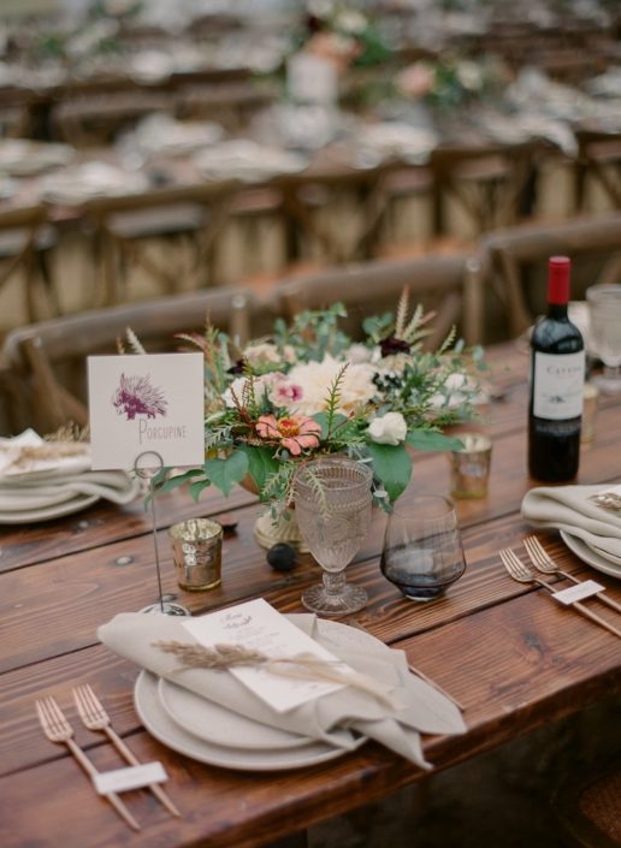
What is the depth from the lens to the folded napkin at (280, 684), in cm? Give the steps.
Opposite edges: (143, 723), (465, 723)
Actual span parallel to the image plane ≈ 32.4 cm
Span in the image = 465 - 143 = 322 px
Focal length ≈ 1080 px
Distance from the camera = focal length × actual span / span in the image = 1080 × 32.4 / 322 = 108.7 cm
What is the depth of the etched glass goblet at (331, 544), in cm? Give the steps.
Opposite edges: (332, 456), (332, 616)
Actual span parallel to the image plane ≈ 18.7 cm
Span in the image = 616 - 456 = 160 px
Distance from the camera = focal length × actual span / span in the image = 1080 × 18.7 / 160 = 126.2 cm
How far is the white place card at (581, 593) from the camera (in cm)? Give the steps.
Opposite edges: (556, 601), (600, 584)
Actual span parallel to the image plane ≈ 5.7 cm
Span in the image = √((600 - 556)² + (601 - 584)²) = 47 px
Distance from the camera = focal length × actual span / span in the image = 1080 × 5.7 / 47 = 131.0 cm
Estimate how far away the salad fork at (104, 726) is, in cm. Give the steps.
Opposite edges: (75, 688), (174, 816)
Actual span parallel to the image plane ≈ 16.7 cm
Span in the image = √((174 - 75)² + (816 - 688)²) = 162 px
Distance from the camera = focal length × actual span / span in the image = 1080 × 16.7 / 162 = 111.3 cm
